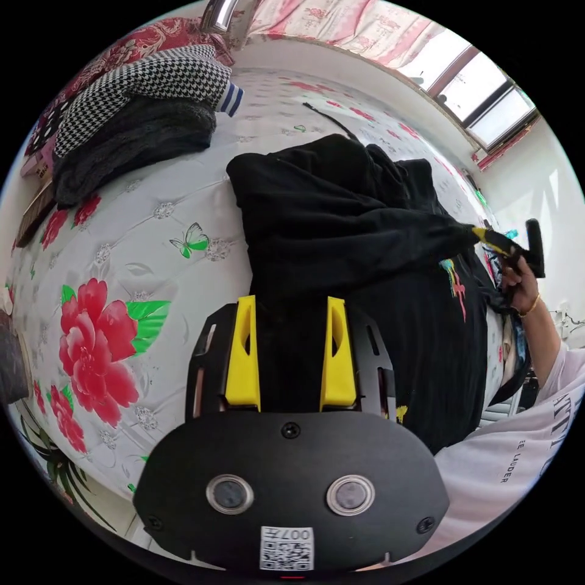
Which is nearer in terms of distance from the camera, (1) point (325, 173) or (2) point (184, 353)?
(2) point (184, 353)

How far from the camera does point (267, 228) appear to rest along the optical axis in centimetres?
19.8

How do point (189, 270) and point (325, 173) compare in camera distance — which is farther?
point (325, 173)

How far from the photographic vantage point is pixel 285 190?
204 mm

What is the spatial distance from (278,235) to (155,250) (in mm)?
170

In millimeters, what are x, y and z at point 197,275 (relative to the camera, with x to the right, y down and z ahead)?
(-122, -29, 190)

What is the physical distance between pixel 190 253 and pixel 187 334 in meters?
0.103

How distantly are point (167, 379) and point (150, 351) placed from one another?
4.0cm

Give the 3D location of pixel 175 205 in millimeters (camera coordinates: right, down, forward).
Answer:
(-183, -141, 201)

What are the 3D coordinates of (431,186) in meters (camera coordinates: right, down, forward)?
(0.350, -0.289, 0.298)

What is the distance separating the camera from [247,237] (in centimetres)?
21.3

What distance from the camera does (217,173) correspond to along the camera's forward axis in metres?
0.231

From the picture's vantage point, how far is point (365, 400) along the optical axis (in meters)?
0.060

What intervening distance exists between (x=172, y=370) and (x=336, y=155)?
0.407 meters

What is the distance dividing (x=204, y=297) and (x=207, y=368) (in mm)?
139

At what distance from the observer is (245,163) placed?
201 mm

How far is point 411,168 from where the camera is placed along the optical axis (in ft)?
0.936

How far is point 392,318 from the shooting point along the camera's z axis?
22.7 cm

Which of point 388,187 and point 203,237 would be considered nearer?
point 203,237

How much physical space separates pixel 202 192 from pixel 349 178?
25.0 centimetres

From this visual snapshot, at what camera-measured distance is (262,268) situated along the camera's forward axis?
0.198m
